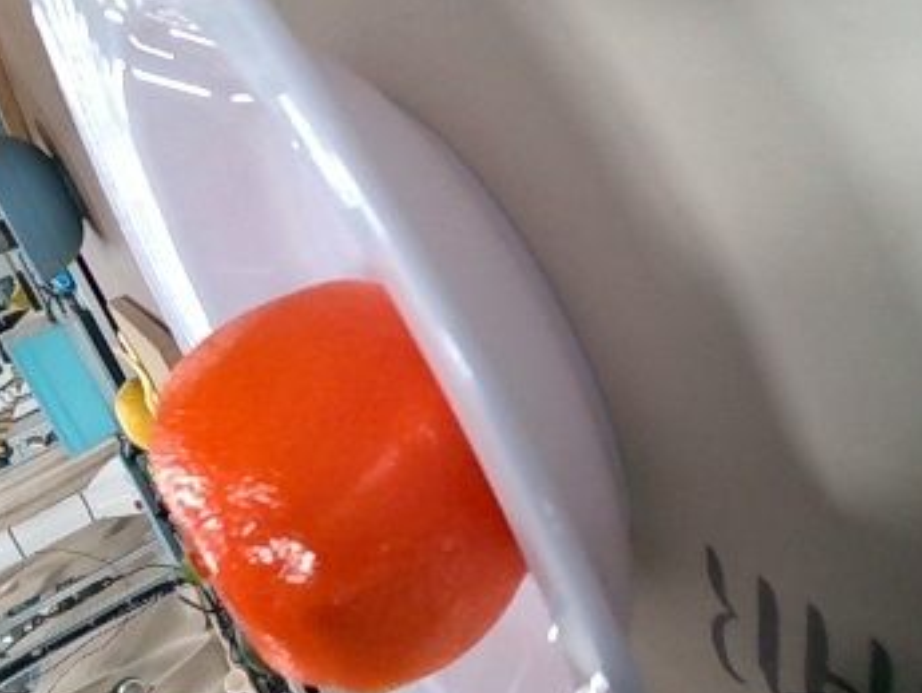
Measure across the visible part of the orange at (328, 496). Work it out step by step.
Actual span ≈ 7.1 cm
Edge pixels: (239, 317), (418, 676)
Span in pixels = sqrt((418 - 239)^2 + (676 - 317)^2) = 401 px
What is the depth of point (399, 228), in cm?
10.8
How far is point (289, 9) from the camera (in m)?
0.20
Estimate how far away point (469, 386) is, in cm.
11.0
